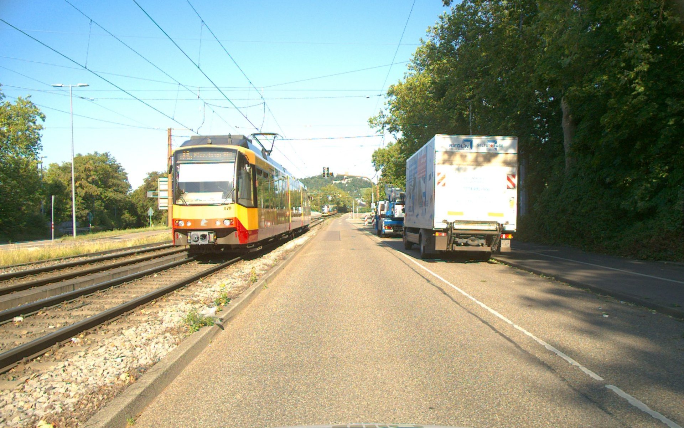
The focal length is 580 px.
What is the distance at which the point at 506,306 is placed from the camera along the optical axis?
375 inches

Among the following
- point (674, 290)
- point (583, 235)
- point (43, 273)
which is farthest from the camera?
point (583, 235)

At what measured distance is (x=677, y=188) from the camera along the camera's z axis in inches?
643

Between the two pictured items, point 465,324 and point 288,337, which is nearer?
point 288,337

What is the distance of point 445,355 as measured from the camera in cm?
623

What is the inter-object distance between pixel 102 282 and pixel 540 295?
31.0 feet

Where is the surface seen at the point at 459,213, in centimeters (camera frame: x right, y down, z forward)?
(337, 9, 1743)

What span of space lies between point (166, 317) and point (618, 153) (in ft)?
55.9

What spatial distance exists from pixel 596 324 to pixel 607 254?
11.4 meters

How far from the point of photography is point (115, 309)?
902cm

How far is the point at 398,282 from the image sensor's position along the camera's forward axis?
1292 cm

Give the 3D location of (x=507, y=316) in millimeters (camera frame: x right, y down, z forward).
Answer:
(2417, 1522, 8696)

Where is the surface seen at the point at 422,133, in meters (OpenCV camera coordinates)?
(5.97, -5.87, 46.00)

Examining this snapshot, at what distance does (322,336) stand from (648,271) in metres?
9.97

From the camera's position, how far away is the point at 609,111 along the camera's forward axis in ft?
65.7

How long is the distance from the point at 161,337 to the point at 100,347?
0.65m

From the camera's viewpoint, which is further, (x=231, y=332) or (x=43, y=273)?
(x=43, y=273)

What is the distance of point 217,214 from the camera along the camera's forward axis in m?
16.8

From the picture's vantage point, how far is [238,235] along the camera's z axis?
17.1 metres

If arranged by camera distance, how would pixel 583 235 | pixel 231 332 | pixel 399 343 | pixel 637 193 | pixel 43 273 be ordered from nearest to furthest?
pixel 399 343, pixel 231 332, pixel 43 273, pixel 637 193, pixel 583 235

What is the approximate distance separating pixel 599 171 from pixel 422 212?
6.71 metres

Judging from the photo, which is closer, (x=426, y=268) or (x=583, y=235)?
(x=426, y=268)

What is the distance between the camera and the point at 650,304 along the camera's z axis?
10.0 m
